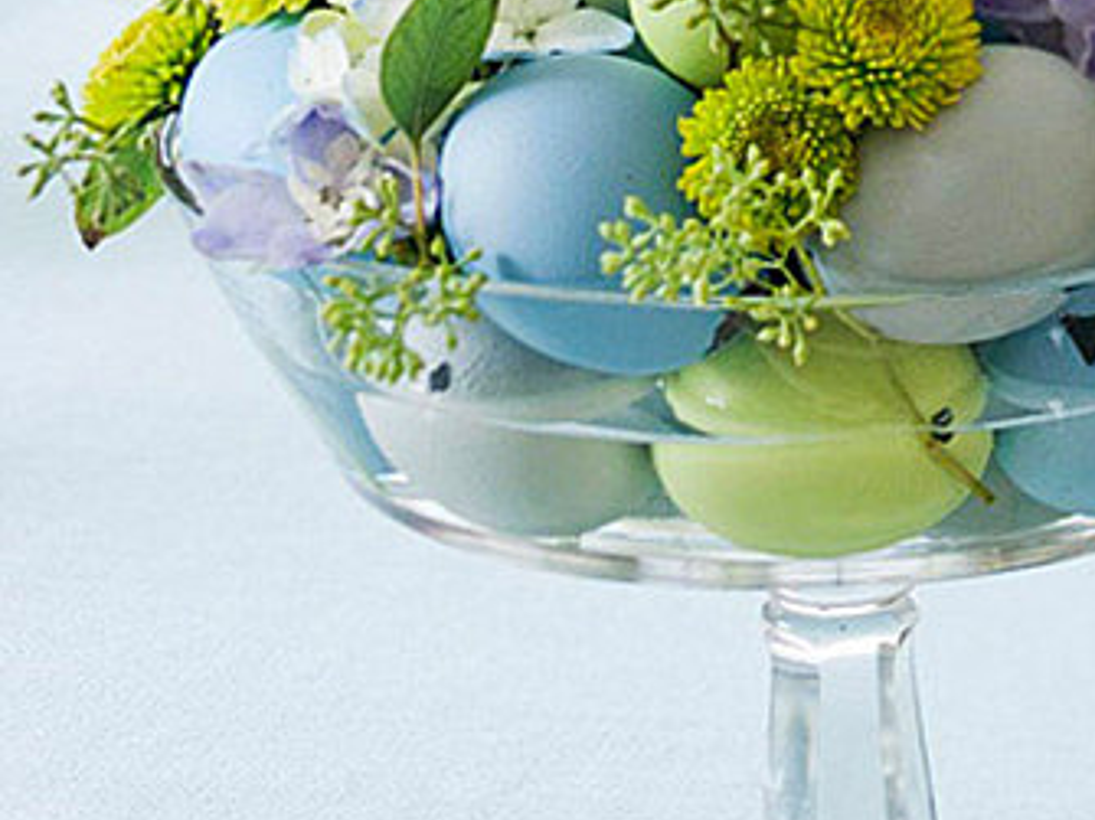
The depth of the spot at (344,805) is 102.1 centimeters.
The depth of the light blue egg at (563,200) is 79.0 centimeters.
The depth of the spot at (701,318) is 78.6 centimeters.
The depth of the spot at (805,24) is 80.0 centimeters.
The depth of the spot at (446,63) is 79.8 centimeters.
